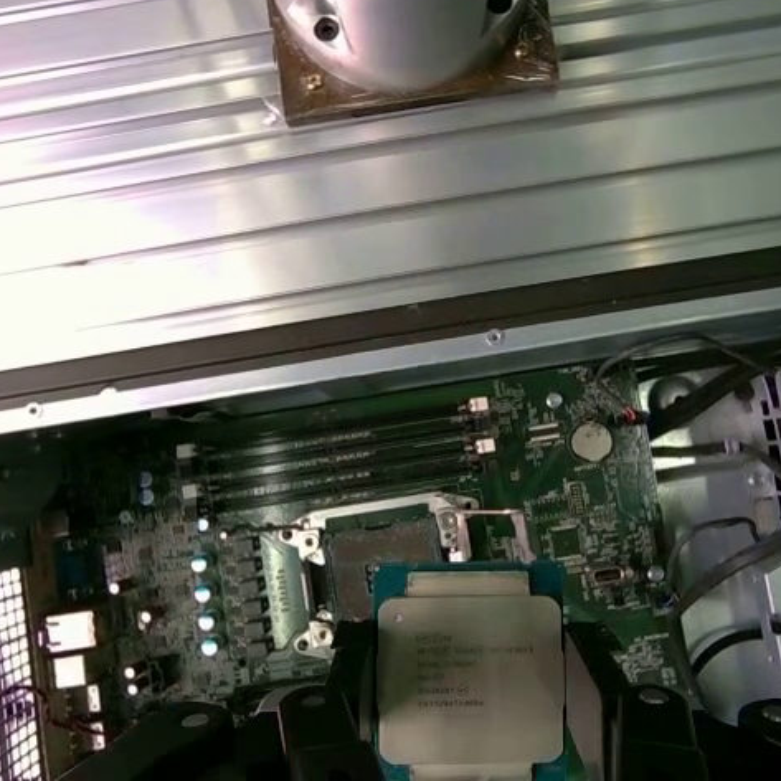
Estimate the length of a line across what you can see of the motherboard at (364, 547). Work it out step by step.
Physical span ~ 30.4 cm
Endpoints: (56, 575), (658, 522)
Span in the image = sqrt((658 - 56)**2 + (575 - 522)**2) = 604 px
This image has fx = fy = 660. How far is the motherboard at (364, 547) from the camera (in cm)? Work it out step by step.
Depth = focal length * physical span / span in the image = 660 * 30.4 / 604 = 33.2 cm
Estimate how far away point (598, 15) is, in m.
0.377
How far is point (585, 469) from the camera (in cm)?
33.4
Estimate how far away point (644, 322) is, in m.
0.191
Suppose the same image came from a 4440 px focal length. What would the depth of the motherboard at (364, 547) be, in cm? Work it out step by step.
Depth = focal length * physical span / span in the image = 4440 * 30.4 / 604 = 223.5 cm
